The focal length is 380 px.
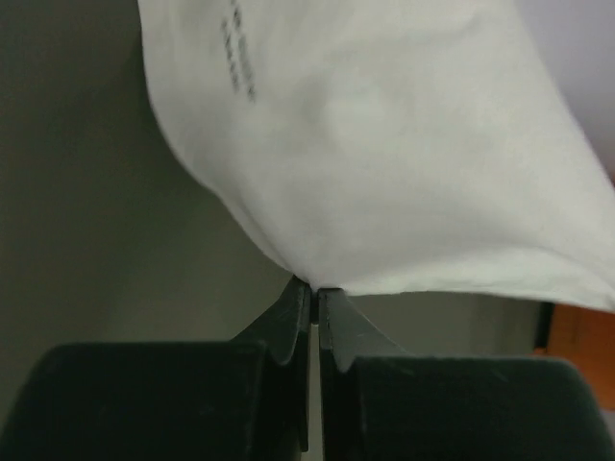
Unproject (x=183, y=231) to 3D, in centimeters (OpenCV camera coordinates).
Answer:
(-10.3, 0.1, 29.9)

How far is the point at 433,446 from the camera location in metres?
0.029

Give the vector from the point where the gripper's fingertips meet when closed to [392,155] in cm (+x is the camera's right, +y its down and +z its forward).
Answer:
(4.4, -6.2, 6.0)

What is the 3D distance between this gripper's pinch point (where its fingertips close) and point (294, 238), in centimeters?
4.3

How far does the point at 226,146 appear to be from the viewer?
0.616ft

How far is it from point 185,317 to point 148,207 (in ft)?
0.301

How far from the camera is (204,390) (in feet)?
0.104

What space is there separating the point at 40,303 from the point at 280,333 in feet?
0.803

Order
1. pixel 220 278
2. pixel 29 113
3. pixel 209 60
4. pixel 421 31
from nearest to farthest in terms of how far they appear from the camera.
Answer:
pixel 209 60 < pixel 421 31 < pixel 29 113 < pixel 220 278

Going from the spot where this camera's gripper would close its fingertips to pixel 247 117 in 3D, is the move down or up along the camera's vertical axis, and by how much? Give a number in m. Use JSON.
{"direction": "up", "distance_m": 0.077}

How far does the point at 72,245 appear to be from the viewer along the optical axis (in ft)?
0.854

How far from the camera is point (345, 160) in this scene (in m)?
0.200

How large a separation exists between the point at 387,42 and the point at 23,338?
29.7 cm

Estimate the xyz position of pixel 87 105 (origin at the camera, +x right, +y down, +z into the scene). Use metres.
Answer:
(-0.159, -0.089, 0.263)

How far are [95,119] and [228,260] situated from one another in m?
0.145

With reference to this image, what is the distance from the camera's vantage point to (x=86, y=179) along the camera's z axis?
26.4 centimetres

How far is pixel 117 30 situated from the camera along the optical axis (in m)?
0.270

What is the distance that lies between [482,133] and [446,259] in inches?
3.19

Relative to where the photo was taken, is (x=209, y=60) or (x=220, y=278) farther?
(x=220, y=278)

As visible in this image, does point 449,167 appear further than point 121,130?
No

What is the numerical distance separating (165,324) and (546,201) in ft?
0.949

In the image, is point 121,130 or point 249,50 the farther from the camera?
point 121,130

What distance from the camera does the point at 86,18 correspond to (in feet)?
0.851

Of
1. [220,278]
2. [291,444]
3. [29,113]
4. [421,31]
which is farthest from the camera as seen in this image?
[220,278]

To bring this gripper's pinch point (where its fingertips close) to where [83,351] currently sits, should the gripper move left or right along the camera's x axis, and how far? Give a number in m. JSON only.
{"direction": "left", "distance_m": 0.022}

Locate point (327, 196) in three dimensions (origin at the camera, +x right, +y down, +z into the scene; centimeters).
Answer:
(0.8, -1.8, 19.6)

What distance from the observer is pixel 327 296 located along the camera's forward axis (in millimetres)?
112
